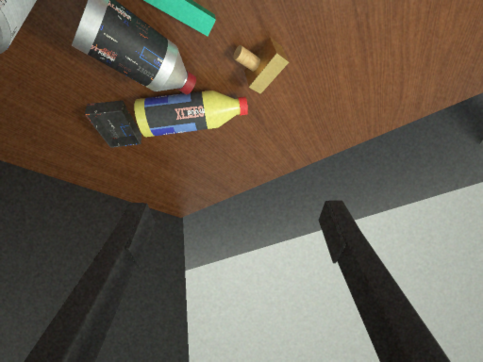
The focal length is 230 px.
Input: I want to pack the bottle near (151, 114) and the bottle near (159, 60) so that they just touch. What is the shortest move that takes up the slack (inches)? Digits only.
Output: 0.5
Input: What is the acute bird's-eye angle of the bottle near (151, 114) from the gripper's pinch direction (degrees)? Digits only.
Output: 1
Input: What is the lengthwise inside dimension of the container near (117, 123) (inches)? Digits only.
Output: 3.2
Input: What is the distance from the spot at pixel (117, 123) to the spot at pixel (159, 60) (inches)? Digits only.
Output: 7.7
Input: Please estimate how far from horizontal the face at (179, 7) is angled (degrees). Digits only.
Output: 0
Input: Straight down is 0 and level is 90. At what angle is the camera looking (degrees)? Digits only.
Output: 61
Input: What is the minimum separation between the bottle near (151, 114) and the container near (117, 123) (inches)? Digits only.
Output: 1.1
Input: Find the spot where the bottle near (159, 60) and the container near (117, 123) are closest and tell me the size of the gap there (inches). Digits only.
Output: 3.1
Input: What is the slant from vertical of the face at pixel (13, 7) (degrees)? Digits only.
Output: 0
